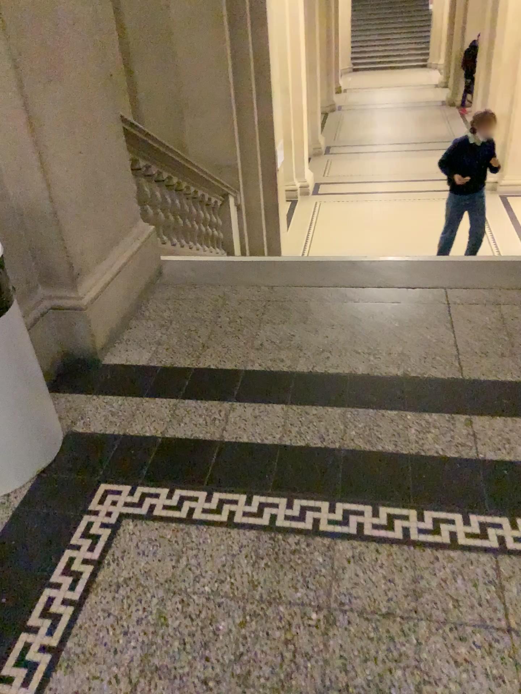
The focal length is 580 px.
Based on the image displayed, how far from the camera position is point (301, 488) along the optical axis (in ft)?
5.55

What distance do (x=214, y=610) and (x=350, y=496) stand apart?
19.5 inches

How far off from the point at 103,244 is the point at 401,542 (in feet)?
5.47

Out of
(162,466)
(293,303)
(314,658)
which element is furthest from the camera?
(293,303)

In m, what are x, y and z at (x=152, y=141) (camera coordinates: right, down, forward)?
(-0.71, -1.31, 3.79)

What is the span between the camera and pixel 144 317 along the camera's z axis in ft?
8.61

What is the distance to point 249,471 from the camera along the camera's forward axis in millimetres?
1768

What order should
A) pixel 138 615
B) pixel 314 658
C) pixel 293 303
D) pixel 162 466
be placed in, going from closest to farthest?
pixel 314 658, pixel 138 615, pixel 162 466, pixel 293 303

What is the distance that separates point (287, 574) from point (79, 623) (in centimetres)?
52

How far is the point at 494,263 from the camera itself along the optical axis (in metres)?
2.79

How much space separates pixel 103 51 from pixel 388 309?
163 cm

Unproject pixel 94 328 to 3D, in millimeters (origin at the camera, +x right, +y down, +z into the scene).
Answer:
(-676, -47, 2367)

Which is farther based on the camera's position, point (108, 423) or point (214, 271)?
point (214, 271)

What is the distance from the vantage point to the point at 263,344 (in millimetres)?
2355

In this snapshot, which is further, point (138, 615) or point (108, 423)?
point (108, 423)

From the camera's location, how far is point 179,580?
4.80 ft

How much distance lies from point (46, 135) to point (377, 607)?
1787 mm

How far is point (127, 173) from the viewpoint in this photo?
266cm

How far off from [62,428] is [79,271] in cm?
62

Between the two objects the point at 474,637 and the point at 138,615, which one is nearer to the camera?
the point at 474,637

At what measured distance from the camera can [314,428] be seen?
190 centimetres

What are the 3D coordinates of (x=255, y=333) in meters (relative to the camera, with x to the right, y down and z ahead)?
(-0.02, -0.03, 2.43)

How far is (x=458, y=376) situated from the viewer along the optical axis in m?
2.07
